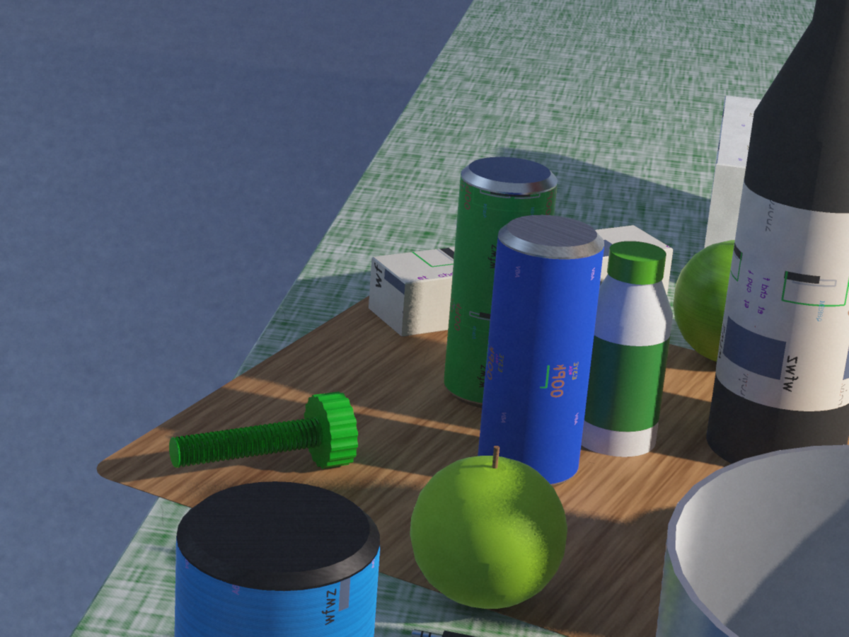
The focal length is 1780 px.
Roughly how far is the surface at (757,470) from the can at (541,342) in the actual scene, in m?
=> around 0.190 m
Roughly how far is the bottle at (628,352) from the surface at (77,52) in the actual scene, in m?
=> around 3.347 m
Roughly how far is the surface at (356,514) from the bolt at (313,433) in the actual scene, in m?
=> around 0.254 m
